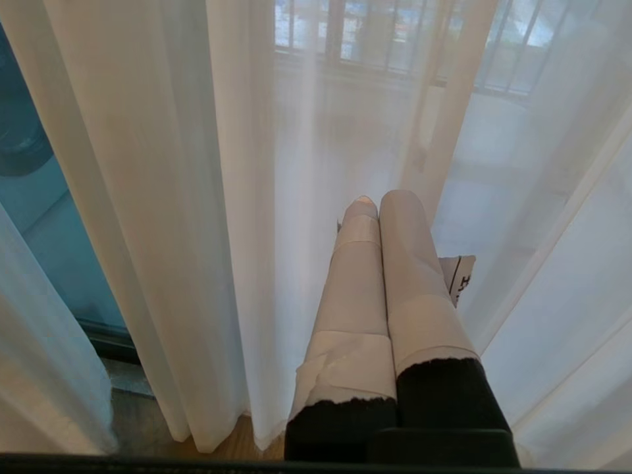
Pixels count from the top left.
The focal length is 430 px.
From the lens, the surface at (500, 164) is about 0.469 metres away.
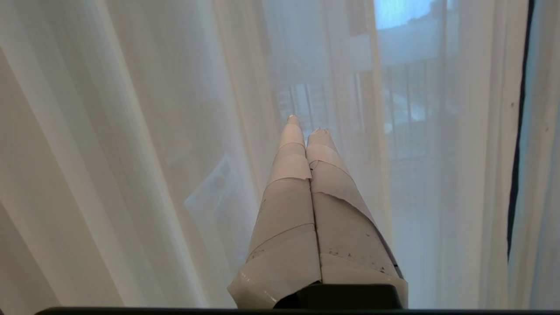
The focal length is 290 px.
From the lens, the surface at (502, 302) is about 0.540 metres away.
